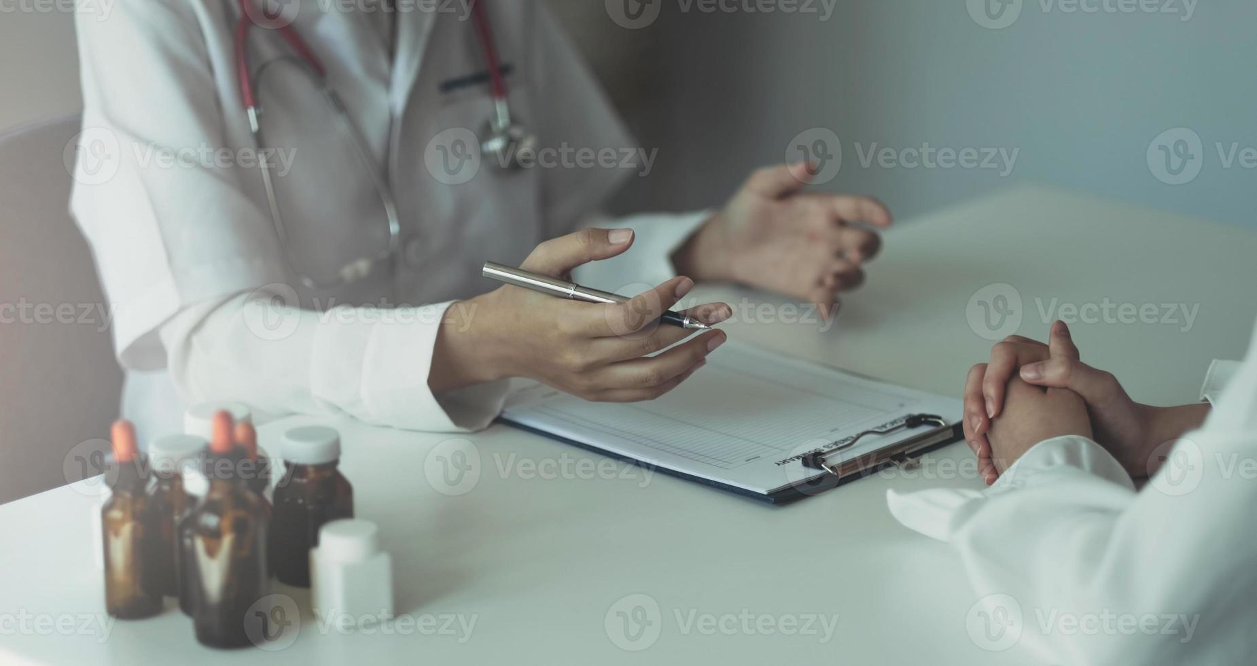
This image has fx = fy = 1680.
* **bigger of the silver metal pen at (577, 291) and the amber glass dropper bottle at (227, 546):** The silver metal pen
* **closer: the metal clip on clipboard at (888, 452) or the amber glass dropper bottle at (227, 546):** The amber glass dropper bottle
* **the clipboard at (752, 425) depth from viewpoint:** 98.8 cm
* **the silver metal pen at (577, 291) camera depth:** 96.1 cm
